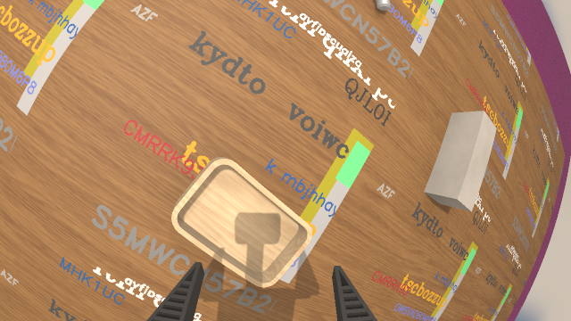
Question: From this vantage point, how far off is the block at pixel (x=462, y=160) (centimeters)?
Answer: 30.3 centimeters

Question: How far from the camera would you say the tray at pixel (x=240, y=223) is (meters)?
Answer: 0.261 meters

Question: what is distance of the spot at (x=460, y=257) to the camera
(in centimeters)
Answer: 39.2 centimeters

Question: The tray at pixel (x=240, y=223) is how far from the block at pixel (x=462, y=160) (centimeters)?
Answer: 28.6 centimeters

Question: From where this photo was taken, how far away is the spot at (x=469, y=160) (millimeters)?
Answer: 292 millimeters

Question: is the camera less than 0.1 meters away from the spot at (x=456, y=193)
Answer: no

